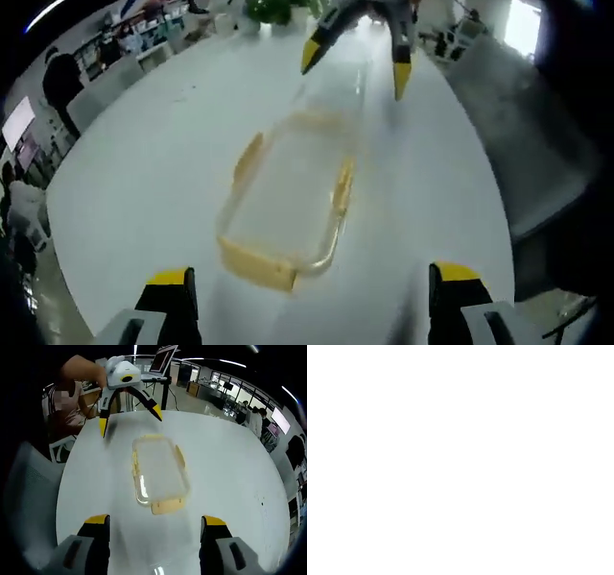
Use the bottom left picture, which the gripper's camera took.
I wonder if point x=206, y=447 is further away from the camera than point x=215, y=406.
Answer:
nope
What is the distance between point x=158, y=414 and point x=196, y=434, measured point to point? (in m) No need to be exact. Digits only.
Answer:
0.16
closest to cam between point x=196, y=434 and point x=144, y=517?
Answer:
point x=144, y=517
Tell me how far into the scene point x=158, y=414 sits, measured from the camera. (in m) No need to be exact. Digits only.
Answer:
0.25
I'd like to know the distance between point x=130, y=435 and point x=144, y=517. (in m) No need to be exact. Digits only.
Answer:
0.23
